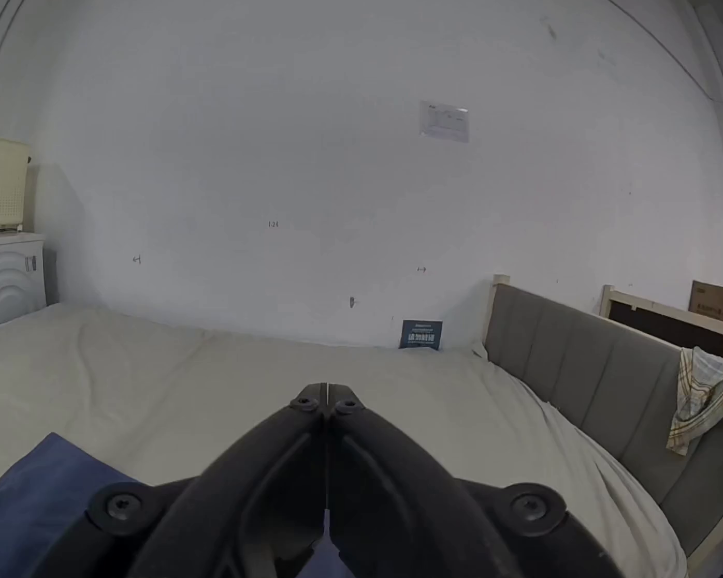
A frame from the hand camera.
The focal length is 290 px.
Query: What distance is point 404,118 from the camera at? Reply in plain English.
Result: Depth: 107.3 centimeters.
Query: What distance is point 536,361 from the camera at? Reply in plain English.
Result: Depth: 81.2 centimeters.
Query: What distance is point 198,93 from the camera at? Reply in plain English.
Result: Depth: 94.7 centimeters.
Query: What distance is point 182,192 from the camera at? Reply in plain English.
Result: Depth: 102.9 centimeters.
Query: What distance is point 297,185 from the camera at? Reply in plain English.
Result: Depth: 108.1 centimeters.
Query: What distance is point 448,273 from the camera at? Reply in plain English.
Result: Depth: 121.0 centimeters.
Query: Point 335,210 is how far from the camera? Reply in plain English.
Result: About 111.5 centimeters from the camera.
